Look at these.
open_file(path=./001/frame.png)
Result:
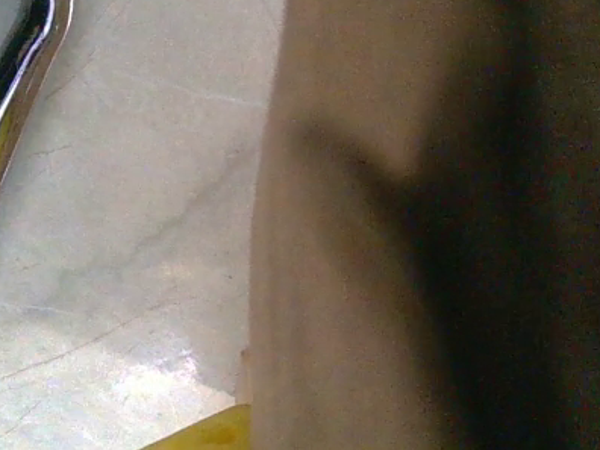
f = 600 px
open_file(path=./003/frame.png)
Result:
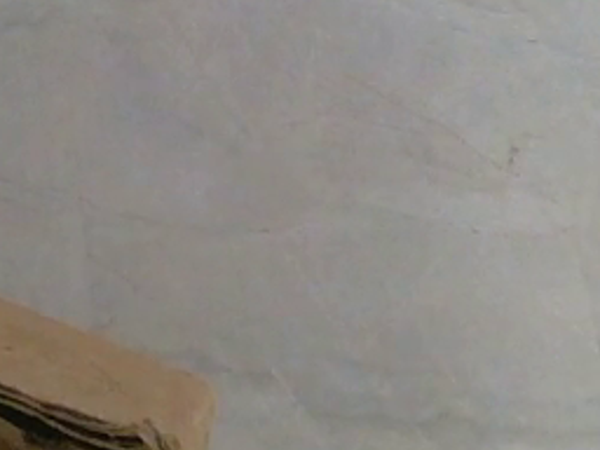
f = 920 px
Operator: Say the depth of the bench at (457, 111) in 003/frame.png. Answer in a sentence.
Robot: It's 12.1 in away.
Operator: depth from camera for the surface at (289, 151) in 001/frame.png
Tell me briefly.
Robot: 5.4 in from the camera.
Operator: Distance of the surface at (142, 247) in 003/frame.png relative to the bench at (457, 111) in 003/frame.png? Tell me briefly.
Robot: Close to 4.4 in.
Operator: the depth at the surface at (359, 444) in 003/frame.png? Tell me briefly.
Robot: 10.6 in, roughly.
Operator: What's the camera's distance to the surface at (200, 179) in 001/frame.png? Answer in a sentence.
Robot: The depth is 5.3 in.
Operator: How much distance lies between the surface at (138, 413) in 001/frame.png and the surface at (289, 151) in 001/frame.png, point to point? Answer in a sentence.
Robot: I get 3.0 in.
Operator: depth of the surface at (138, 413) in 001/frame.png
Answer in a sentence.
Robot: The camera is 6.0 in from the surface at (138, 413) in 001/frame.png.
